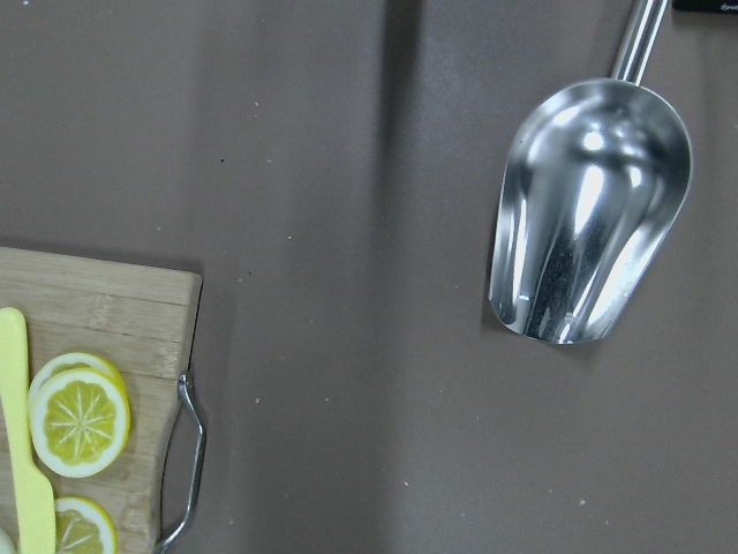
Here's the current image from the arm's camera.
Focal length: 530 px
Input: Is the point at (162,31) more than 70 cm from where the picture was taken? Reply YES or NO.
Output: NO.
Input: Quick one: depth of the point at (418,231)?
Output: Approximately 33.5 cm.
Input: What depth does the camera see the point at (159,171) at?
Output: Approximately 35.0 cm.
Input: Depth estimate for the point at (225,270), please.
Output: Approximately 34.1 cm.
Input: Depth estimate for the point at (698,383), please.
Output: Approximately 31.6 cm.
